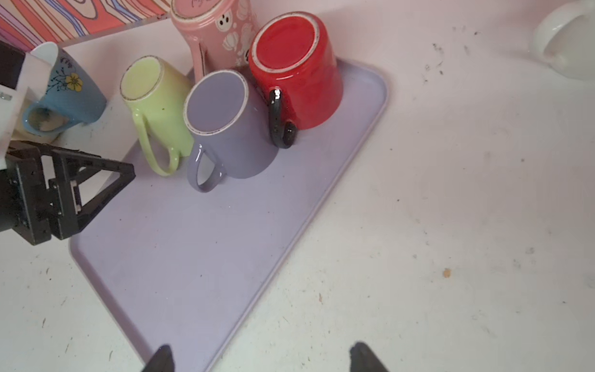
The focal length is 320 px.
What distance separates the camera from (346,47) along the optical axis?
0.405m

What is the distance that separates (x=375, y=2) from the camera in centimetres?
41.8

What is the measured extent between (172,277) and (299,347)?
157 millimetres

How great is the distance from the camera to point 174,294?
34.6 centimetres

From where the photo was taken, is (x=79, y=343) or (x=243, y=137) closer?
(x=243, y=137)

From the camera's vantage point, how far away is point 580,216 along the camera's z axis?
28.8 cm

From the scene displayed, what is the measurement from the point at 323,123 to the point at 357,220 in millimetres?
112

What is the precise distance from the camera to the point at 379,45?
0.394 metres

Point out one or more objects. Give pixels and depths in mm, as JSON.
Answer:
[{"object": "pink mug", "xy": [212, 14], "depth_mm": 315}]

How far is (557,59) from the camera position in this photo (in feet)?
1.019

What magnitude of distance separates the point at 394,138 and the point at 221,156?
0.592 feet

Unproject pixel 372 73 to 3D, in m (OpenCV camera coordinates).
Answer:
(0.079, -0.117, 0.368)

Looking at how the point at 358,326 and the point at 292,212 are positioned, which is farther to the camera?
the point at 292,212

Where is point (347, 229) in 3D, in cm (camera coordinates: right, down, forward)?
(4.6, 4.0, 32.8)

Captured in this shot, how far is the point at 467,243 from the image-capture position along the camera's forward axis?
11.81 inches

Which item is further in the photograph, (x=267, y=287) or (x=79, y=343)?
(x=79, y=343)

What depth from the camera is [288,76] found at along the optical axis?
0.995 ft

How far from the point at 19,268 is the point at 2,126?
0.305 metres
